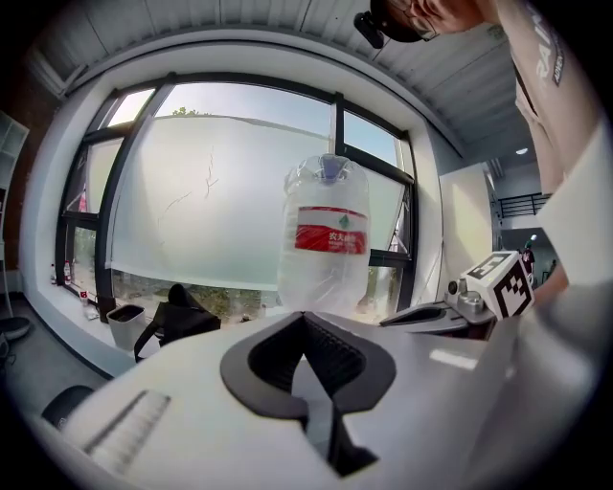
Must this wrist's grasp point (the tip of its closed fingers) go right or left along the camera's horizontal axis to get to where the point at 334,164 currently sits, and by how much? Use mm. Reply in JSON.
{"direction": "right", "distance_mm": 63}

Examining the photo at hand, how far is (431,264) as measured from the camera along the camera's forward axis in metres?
1.051

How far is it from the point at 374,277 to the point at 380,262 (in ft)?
1.198

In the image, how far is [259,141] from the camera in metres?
0.909

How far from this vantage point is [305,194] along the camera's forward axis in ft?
1.086

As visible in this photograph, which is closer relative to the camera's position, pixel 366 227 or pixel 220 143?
pixel 366 227

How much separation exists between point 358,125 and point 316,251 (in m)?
1.604

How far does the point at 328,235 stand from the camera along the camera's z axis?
1.024 feet

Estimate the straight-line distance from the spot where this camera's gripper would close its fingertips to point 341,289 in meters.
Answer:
0.228

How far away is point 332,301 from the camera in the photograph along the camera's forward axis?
0.316 meters

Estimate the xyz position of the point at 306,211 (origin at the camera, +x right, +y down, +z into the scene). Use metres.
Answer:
(0.002, -0.076, 0.326)

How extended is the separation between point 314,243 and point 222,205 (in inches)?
31.93

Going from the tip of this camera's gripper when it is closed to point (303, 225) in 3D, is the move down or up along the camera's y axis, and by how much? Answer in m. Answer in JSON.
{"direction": "up", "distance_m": 0.096}

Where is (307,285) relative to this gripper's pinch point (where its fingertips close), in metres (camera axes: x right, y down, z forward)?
(-0.004, 0.040, 0.205)

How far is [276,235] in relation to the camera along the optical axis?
3.100 ft

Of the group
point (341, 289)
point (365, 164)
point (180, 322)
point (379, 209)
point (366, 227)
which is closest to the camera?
point (341, 289)

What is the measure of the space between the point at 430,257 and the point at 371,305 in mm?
801

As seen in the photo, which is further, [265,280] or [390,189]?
[390,189]

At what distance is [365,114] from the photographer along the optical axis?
1178 millimetres

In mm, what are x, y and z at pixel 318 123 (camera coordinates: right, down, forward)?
(108, -1055, 1050)

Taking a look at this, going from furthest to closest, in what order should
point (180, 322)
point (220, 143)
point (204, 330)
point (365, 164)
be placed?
point (365, 164), point (220, 143), point (204, 330), point (180, 322)

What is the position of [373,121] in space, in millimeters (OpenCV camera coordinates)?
(733, -1350, 1214)

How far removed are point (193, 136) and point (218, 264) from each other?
38.77 inches

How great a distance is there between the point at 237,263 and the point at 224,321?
488 millimetres

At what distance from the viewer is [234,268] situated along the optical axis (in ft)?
2.852

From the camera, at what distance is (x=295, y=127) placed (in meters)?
0.989

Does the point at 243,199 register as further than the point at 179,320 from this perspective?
Yes
